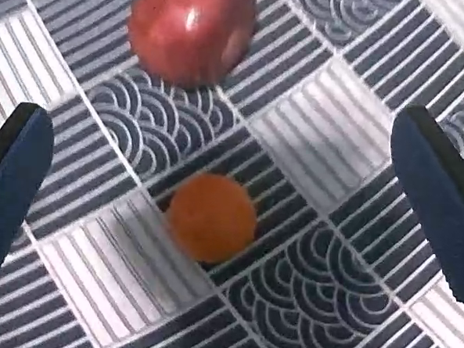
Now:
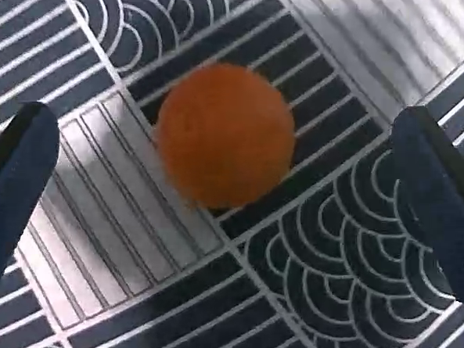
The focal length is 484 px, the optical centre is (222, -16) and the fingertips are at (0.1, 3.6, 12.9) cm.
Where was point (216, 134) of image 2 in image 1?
[207, 215]
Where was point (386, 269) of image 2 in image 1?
[323, 306]
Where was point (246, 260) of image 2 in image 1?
[227, 299]
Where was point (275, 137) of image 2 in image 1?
[244, 219]
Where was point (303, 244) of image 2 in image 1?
[265, 289]
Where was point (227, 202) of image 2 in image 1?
[214, 260]
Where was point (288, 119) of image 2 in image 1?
[252, 209]
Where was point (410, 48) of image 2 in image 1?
[339, 161]
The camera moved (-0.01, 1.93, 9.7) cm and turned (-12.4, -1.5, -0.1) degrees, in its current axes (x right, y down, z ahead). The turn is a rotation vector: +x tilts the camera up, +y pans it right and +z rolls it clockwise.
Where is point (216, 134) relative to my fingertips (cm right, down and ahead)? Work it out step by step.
Same point in image 1: (207, 215)
Lens distortion: too large to triangulate
Depth ≈ 13.9 cm
Right of the camera ≈ -0.2 cm
Down from the camera ≈ 4.5 cm
From the fingertips = (right, down, depth) − fingertips = (-0.2, 4.5, 13.9) − (0.1, 3.6, 12.9) = (-0.3, 0.9, 1.0) cm
Is that point where the fingertips would close? maybe
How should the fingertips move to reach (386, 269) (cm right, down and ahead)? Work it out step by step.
Same point in image 1: (323, 306)
Lens distortion: too large to triangulate
Depth ≈ 14.7 cm
Right of the camera ≈ 6.0 cm
Down from the camera ≈ 10.4 cm
From the fingertips = (right, down, depth) − fingertips = (6.0, 10.4, 14.7) − (0.1, 3.6, 12.9) = (5.9, 6.8, 1.8) cm
Is that point where the fingertips would close? no
